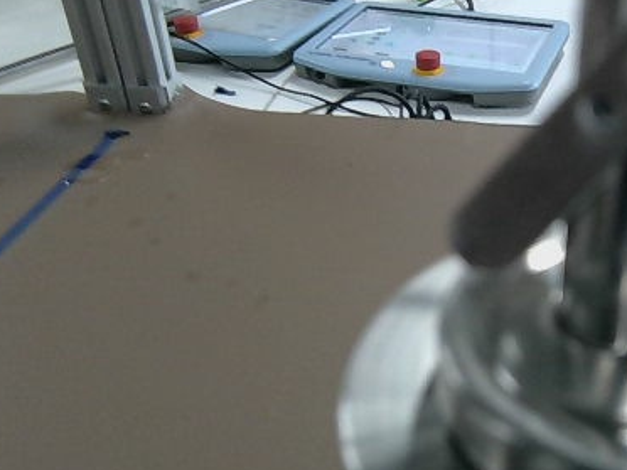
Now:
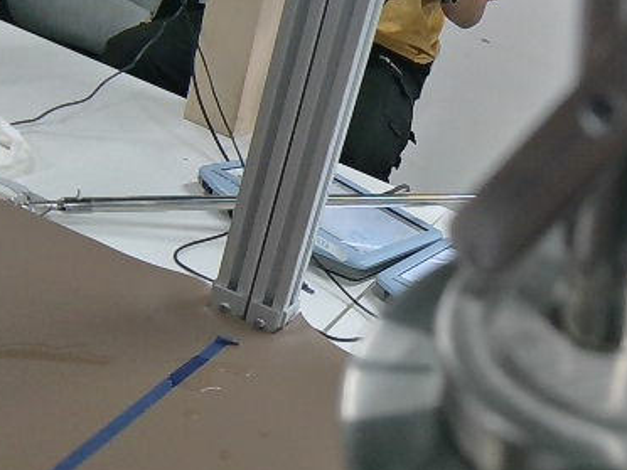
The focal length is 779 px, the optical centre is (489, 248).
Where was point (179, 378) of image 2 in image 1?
[74, 176]
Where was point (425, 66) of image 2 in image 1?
out of view
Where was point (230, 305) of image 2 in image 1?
[109, 101]
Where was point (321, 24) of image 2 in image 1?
out of view
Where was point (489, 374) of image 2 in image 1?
moved
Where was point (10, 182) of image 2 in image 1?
out of view
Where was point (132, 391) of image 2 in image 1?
[25, 200]
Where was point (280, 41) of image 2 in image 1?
out of view
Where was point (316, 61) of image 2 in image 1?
out of view
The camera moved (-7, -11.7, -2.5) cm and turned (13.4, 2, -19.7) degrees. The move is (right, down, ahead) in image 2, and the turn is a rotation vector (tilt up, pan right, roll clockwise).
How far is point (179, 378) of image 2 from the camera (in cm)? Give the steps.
Match in image 1: (74, 176)
Lens distortion: small
Without the rotation = (74, 176) rotated by (-13.4, -2, 19.7) degrees = (64, 214)
Disparity in y = 214 - 378 = -164 px
Pixels from centre = 214 - 248 = -34 px
Depth = (focal length * move down - pixels from centre * move ahead) / disparity = (779 * (-11.7) - (-34) * (-2.5)) / (-164) = (-9114.3 - 85) / (-164) = -9199.3 / (-164) = 56.1 cm
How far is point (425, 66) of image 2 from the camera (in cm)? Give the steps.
Match in image 1: out of view, so can't triangulate
Depth by eye: about 177.1 cm
